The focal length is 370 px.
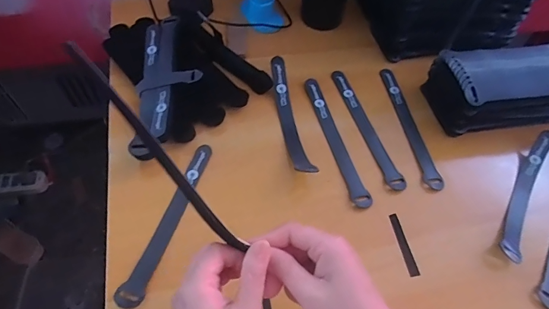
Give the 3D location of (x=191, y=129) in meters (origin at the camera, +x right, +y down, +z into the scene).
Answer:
(-0.105, -0.031, 0.467)

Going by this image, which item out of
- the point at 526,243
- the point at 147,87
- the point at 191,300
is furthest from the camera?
the point at 147,87

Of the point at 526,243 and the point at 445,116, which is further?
the point at 445,116

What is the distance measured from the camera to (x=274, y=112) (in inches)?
19.91

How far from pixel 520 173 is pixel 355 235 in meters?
0.24

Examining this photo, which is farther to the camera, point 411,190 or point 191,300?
point 411,190

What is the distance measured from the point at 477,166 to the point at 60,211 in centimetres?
100.7

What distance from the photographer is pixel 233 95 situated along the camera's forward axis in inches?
19.98

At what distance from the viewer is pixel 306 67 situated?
55.9cm

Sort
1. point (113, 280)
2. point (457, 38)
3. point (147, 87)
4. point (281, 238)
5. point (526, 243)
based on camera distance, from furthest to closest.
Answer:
1. point (457, 38)
2. point (147, 87)
3. point (526, 243)
4. point (113, 280)
5. point (281, 238)

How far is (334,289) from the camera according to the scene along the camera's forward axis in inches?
10.52

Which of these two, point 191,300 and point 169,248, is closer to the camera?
point 191,300

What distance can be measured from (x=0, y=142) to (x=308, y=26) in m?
0.94

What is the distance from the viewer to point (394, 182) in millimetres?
454

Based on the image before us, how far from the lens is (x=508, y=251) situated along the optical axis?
40.5 centimetres

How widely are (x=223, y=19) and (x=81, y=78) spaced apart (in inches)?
20.48

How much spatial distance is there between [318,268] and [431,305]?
0.18 m

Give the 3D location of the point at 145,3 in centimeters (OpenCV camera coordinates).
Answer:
(-22.7, -26.4, 65.1)

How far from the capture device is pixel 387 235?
0.42 metres

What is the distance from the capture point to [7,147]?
41.54 inches

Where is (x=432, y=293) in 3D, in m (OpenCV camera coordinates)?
(0.166, 0.146, 0.391)

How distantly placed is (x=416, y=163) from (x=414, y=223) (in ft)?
0.28

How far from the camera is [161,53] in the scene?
51.0 cm
